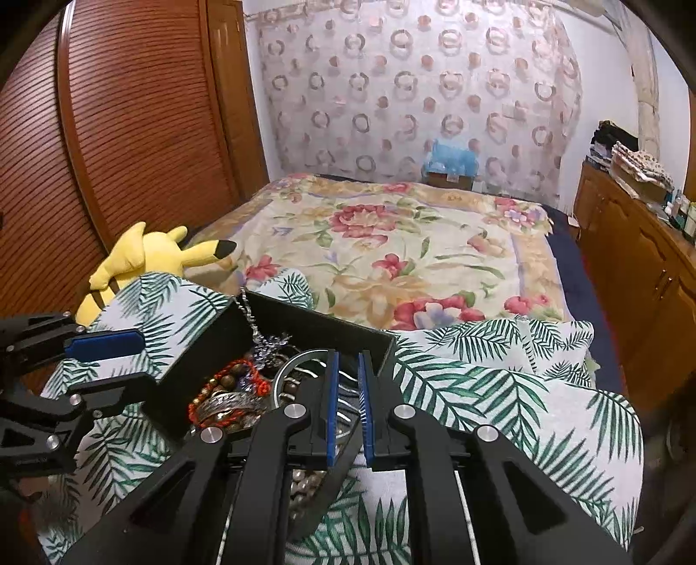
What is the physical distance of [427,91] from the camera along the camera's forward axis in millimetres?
1314

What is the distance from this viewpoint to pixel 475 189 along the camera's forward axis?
62.99 inches

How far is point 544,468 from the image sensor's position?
0.118 meters

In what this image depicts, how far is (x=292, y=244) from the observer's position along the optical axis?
0.883 m

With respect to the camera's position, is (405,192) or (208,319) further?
(405,192)

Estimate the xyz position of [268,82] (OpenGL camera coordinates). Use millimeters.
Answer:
(-613, 1650, -1553)

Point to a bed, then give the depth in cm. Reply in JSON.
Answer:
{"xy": [413, 243], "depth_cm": 84.1}

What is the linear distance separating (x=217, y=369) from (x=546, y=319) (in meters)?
0.703

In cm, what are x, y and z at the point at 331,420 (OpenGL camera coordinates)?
(-0.5, -4.0, -7.8)

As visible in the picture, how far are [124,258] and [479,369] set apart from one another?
2.463 ft

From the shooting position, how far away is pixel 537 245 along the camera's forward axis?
0.785m

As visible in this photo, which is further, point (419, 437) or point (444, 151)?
point (444, 151)

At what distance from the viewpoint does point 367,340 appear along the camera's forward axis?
0.544 feet

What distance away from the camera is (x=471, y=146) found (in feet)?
4.777

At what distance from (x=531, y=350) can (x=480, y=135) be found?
62.35 inches

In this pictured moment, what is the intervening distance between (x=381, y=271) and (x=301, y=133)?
1.653m

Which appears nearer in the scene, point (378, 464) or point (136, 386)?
point (378, 464)

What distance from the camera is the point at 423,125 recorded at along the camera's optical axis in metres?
1.490
